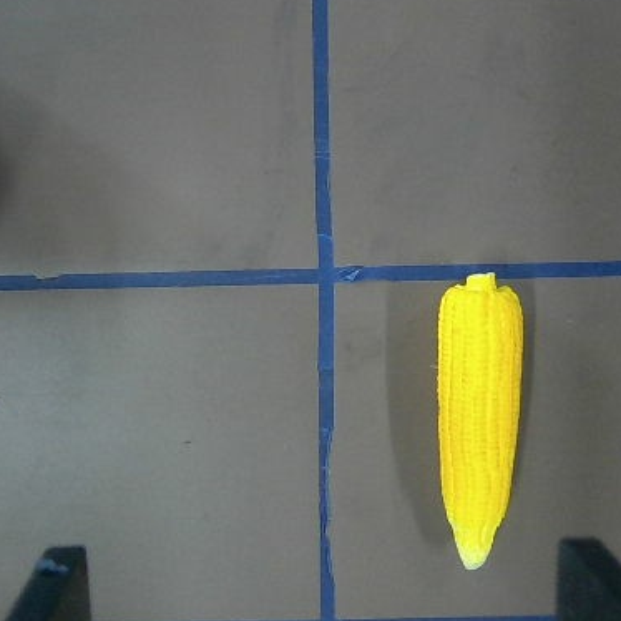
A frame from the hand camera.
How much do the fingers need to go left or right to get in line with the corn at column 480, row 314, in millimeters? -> 116 to the right
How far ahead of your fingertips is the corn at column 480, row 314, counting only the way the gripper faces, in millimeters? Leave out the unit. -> 303
